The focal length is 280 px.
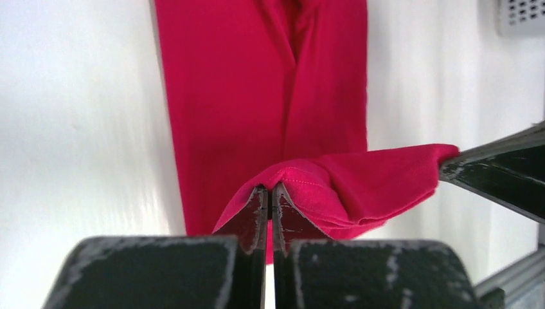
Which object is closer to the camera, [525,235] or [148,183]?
[148,183]

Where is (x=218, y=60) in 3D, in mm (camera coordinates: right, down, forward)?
(-46, -77, 227)

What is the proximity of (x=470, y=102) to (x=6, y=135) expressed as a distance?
0.531 meters

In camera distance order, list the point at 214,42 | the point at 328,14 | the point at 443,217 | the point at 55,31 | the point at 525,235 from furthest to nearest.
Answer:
the point at 525,235 → the point at 443,217 → the point at 328,14 → the point at 214,42 → the point at 55,31

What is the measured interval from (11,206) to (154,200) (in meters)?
0.084

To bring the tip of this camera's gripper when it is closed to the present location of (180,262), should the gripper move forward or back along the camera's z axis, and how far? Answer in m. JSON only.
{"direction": "back", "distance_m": 0.116}

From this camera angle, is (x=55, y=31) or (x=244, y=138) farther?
(x=244, y=138)

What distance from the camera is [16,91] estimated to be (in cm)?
17.2

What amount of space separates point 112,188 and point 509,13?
0.567 meters

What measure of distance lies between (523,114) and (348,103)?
0.432 metres

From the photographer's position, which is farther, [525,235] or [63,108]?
[525,235]

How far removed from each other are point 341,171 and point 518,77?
50.3 centimetres

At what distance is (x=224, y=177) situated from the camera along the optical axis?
23.7 cm

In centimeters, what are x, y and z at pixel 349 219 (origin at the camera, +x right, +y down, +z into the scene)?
(4.6, 4.0, 16.8)

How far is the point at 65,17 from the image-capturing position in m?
0.181

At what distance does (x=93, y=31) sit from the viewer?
0.619 ft

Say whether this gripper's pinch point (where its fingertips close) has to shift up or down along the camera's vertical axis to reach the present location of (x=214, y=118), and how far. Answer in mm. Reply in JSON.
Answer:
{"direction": "up", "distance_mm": 49}

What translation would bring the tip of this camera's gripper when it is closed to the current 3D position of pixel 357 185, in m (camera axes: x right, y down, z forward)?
(0.058, 0.002, 0.040)

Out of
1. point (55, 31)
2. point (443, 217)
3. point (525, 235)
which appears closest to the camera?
point (55, 31)

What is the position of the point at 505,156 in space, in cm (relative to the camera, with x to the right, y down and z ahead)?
(16.6, 0.1, 19.7)

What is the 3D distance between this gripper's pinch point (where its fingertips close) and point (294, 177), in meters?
0.014

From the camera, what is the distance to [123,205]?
0.205 m

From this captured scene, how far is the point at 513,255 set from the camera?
0.526m

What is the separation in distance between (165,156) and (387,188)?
168 millimetres

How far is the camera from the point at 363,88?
30.6 cm

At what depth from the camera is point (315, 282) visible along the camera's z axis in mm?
31

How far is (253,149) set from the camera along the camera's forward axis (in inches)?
9.78
